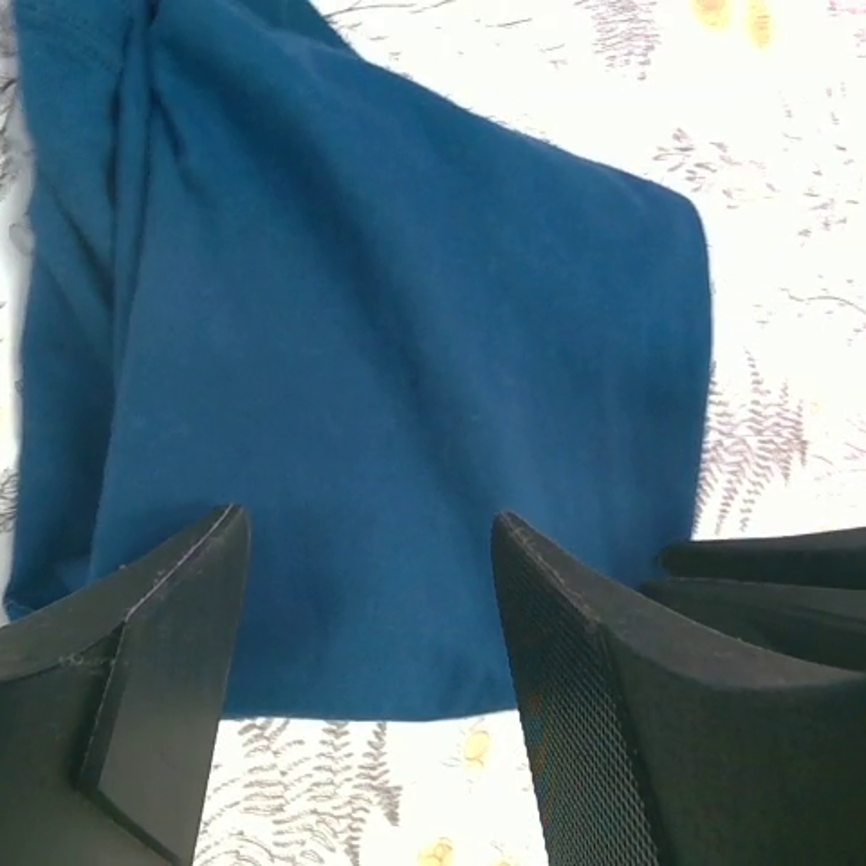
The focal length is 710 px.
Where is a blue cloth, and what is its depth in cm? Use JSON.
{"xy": [334, 305], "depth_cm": 19.0}
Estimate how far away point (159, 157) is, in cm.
16.9
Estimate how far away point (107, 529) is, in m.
0.166
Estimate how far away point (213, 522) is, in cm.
13.2
